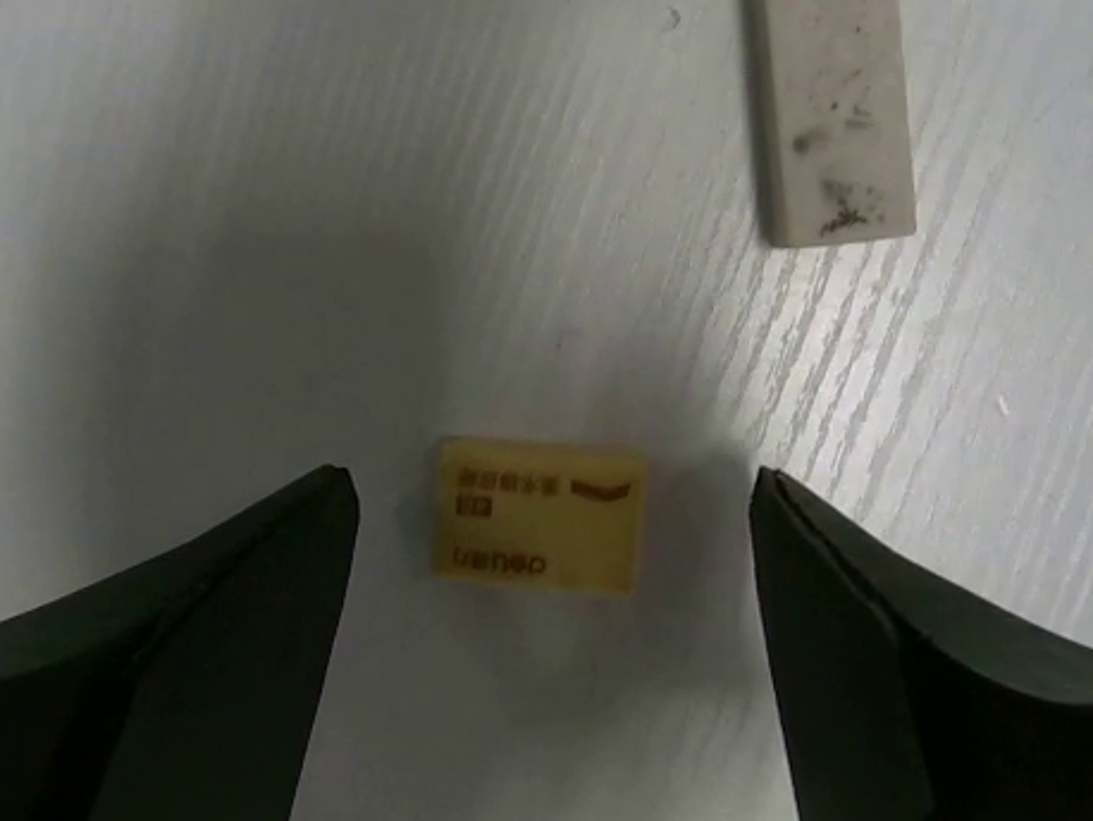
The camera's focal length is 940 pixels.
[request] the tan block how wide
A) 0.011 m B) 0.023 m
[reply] B)
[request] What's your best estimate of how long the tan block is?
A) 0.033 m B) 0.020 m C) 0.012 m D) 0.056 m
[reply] A)
